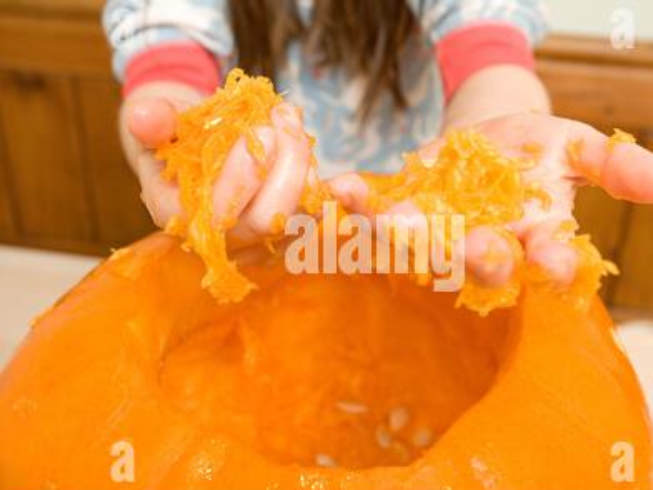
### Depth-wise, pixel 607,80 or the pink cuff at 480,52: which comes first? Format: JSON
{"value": "pink cuff at 480,52"}

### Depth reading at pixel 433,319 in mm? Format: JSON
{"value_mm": 718}

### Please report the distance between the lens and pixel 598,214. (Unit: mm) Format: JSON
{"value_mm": 1254}

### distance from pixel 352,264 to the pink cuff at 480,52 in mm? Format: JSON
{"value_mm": 227}

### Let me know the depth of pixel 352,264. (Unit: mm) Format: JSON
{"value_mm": 695}

